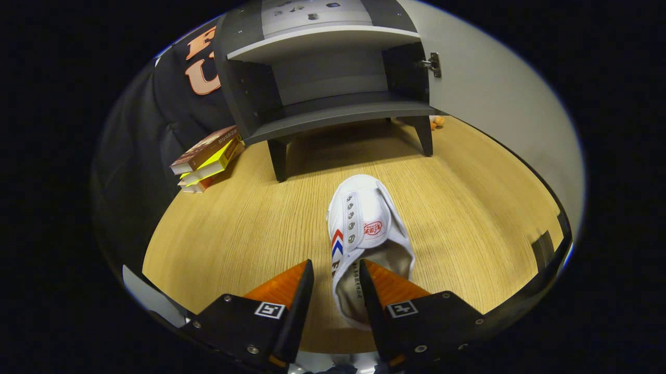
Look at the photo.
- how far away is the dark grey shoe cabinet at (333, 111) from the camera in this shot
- approx. 10.4 inches
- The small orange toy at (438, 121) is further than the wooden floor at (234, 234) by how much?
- approx. 6.3 inches
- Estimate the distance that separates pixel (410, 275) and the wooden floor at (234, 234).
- approx. 10.7 inches
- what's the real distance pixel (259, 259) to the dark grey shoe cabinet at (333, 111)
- approx. 11.5 inches
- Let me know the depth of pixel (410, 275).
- approx. 5.8 inches
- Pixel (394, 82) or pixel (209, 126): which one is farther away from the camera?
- pixel (209, 126)
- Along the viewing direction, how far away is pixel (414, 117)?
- approx. 11.3 inches
